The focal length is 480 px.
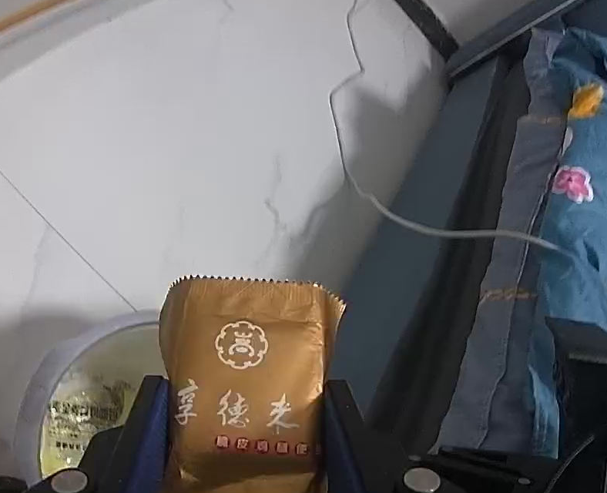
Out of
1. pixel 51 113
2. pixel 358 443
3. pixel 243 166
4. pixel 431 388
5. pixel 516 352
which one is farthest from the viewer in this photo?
pixel 243 166

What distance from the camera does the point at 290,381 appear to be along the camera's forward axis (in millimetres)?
112

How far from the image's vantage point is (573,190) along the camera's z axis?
0.420 metres

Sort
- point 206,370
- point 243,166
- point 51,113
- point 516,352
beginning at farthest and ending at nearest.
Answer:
point 243,166, point 51,113, point 516,352, point 206,370

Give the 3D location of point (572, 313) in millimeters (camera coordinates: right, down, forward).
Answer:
(213, 48, 327)

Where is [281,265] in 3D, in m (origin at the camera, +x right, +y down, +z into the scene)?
(-0.032, 0.027, 0.688)

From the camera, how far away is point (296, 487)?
100 mm

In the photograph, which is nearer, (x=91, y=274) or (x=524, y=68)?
(x=91, y=274)

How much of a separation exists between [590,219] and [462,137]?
441 millimetres

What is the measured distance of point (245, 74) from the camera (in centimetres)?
78.1

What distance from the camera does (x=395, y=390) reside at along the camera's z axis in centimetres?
39.6

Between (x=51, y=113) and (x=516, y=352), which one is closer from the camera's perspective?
(x=516, y=352)

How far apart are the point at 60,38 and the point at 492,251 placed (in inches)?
24.01

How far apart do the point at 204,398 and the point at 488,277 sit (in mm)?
399

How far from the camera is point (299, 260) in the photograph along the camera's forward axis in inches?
28.03

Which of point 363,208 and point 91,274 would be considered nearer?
point 91,274

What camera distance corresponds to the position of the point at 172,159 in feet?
2.073

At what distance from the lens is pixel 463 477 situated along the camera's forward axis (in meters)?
0.170

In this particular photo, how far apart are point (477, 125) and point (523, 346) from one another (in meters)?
0.566

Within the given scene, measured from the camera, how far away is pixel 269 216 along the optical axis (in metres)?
0.705

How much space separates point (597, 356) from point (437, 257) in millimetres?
392

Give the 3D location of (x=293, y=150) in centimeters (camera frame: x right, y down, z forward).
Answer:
(-1.4, -16.1, 78.7)

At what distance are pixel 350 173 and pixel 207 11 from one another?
0.399 metres
